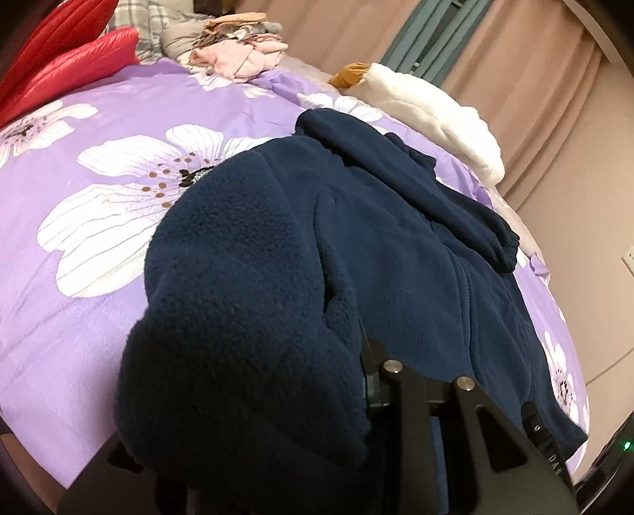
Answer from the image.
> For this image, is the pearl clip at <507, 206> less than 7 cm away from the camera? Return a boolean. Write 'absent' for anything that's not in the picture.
absent
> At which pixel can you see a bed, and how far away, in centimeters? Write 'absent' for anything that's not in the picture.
<118, 246>, 9 cm
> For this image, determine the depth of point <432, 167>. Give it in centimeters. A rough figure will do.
39
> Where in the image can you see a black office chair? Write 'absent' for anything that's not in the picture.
absent
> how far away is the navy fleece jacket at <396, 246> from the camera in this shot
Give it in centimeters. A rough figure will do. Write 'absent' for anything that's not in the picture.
17
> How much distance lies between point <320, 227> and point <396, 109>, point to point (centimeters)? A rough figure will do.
59
